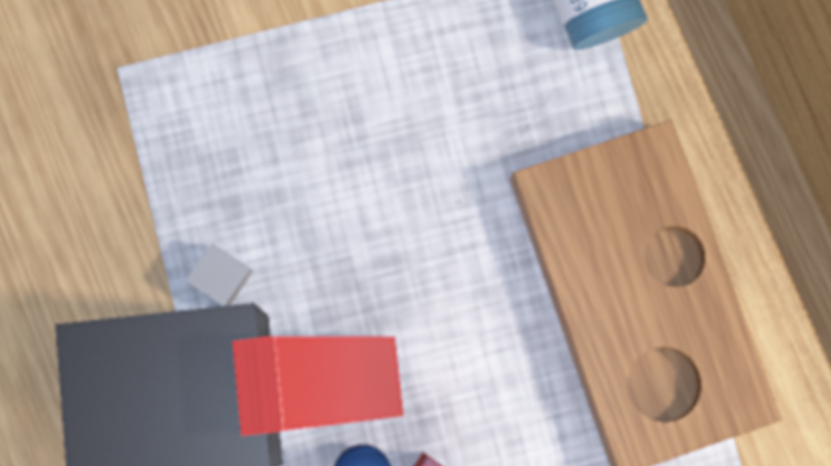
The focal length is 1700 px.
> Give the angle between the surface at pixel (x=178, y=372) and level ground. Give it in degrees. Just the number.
0
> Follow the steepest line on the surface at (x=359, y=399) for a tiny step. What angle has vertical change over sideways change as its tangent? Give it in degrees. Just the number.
67
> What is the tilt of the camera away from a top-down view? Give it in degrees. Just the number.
6
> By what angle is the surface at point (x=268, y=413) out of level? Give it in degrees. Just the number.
23
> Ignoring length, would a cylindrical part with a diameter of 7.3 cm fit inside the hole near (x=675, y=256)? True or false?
False
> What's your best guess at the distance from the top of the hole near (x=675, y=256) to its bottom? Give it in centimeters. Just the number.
1.5
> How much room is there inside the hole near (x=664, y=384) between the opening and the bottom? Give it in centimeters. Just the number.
1.6
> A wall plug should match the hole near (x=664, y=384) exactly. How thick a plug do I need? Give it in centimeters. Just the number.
4.2
